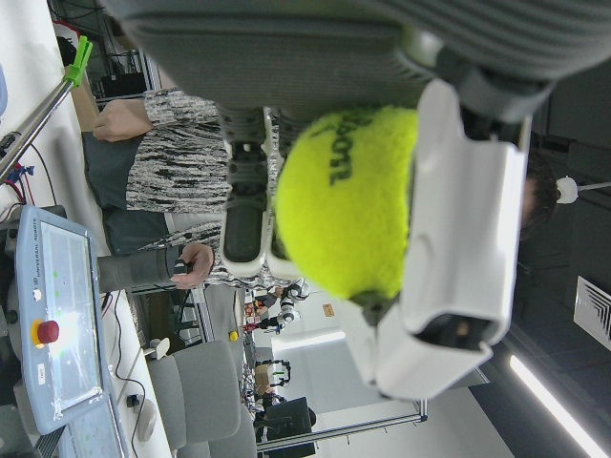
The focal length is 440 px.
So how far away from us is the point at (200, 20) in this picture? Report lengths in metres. around 0.078 metres
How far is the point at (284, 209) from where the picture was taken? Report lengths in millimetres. around 110 millimetres
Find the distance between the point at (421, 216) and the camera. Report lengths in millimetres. around 75 millimetres
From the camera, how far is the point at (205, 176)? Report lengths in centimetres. around 113.0 centimetres
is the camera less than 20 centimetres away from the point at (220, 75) yes
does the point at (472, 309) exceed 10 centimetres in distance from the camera no
